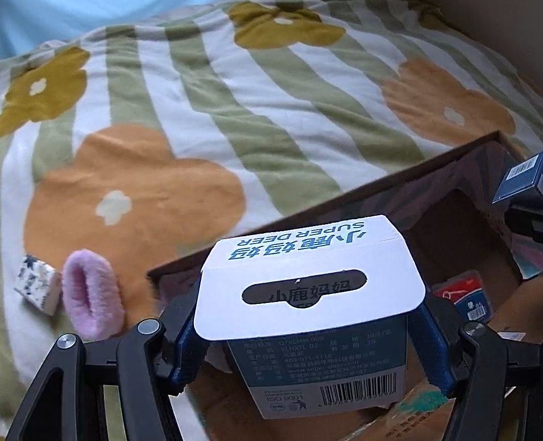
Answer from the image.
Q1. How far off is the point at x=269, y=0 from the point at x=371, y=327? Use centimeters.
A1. about 82.0 cm

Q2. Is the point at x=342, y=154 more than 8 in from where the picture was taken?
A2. yes

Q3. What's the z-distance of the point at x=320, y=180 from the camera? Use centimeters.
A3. about 32.9 cm

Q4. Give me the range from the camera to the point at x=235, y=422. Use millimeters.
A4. about 161 mm

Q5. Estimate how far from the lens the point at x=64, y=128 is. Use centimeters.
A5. about 38.4 cm

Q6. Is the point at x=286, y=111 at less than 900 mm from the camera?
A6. yes

